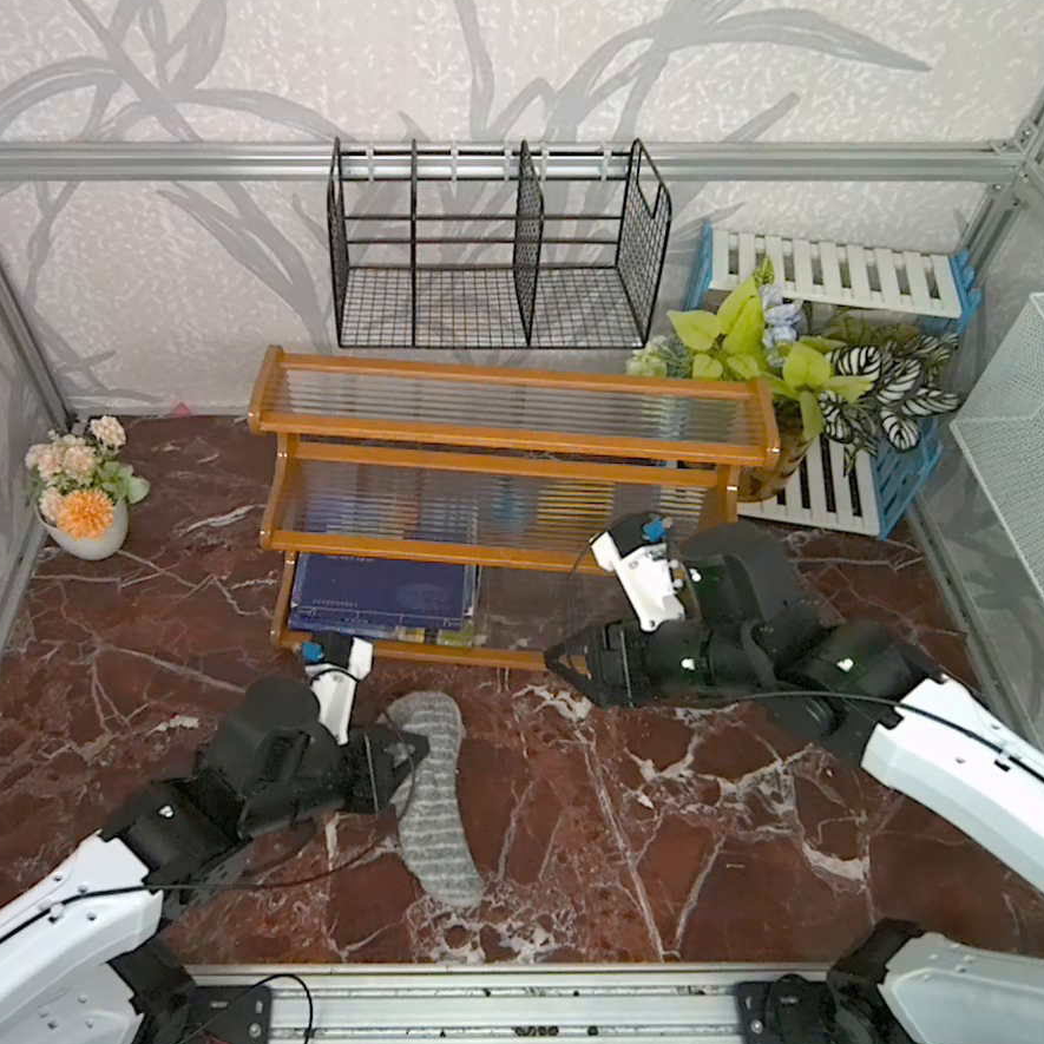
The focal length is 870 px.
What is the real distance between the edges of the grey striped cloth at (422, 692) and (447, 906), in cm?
18.2
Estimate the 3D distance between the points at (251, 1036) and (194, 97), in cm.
91.0
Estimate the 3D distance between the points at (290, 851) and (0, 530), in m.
0.66
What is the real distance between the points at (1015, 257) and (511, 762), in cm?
82.6
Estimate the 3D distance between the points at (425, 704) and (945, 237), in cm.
85.1
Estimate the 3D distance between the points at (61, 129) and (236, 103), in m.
0.20
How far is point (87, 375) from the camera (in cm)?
122.0
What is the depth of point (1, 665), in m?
0.99
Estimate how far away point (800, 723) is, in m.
0.55
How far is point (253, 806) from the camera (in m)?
0.61
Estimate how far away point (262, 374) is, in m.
0.84
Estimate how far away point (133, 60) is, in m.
0.90
